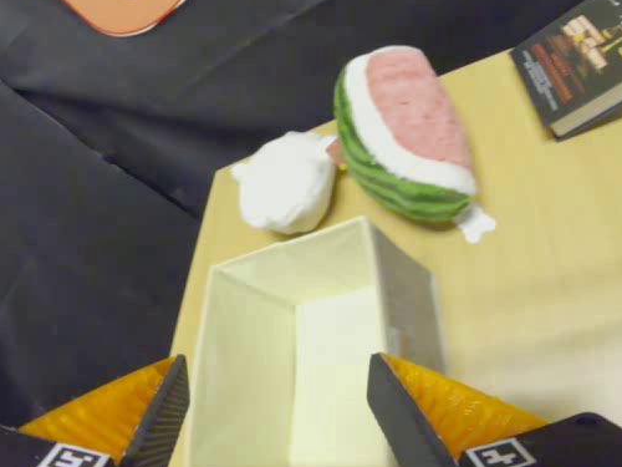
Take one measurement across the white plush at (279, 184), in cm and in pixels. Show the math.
True size ≈ 14.6 cm
Opposite edges: (236, 184), (335, 184)
Apparent size = 335 - 236 = 99 px
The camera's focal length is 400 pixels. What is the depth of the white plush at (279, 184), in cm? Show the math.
Distance = focal length × true size / apparent size = 400 × 14.6 / 99 = 59.0 cm
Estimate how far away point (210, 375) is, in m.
0.333
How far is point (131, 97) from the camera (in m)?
0.857
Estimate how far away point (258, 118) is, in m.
0.890
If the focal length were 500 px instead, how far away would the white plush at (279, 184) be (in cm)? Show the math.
Distance = focal length × true size / apparent size = 500 × 14.6 / 99 = 73.7 cm
